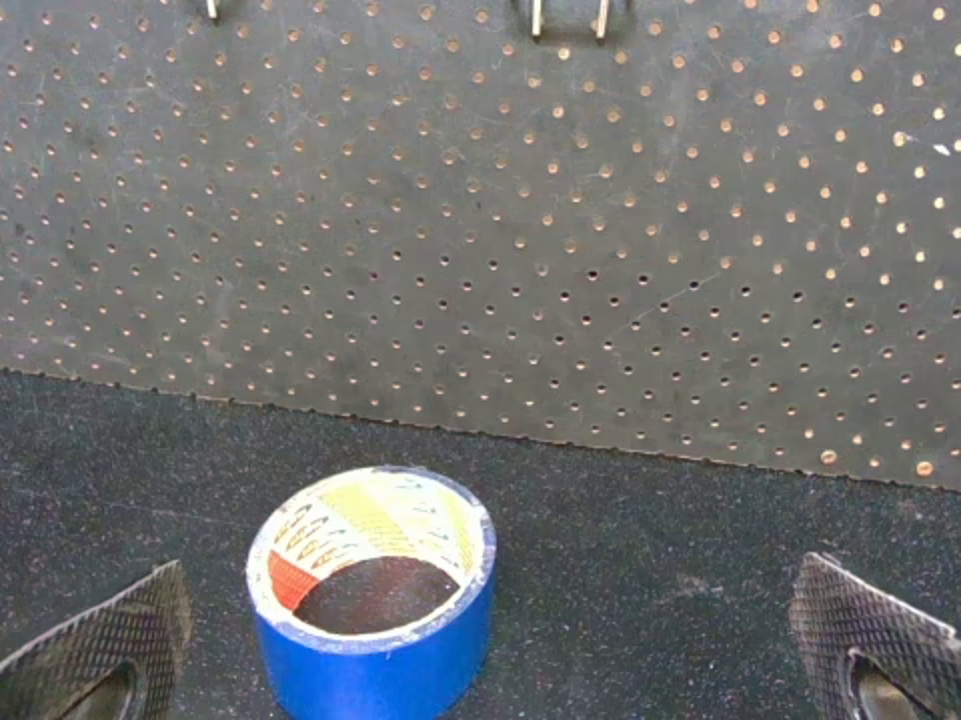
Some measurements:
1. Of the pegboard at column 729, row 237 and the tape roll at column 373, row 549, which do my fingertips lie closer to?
The tape roll
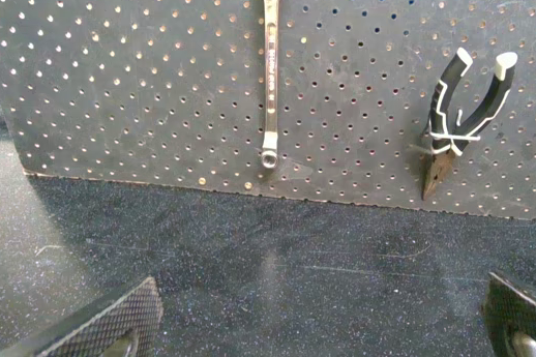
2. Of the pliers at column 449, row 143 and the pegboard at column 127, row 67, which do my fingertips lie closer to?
The pliers
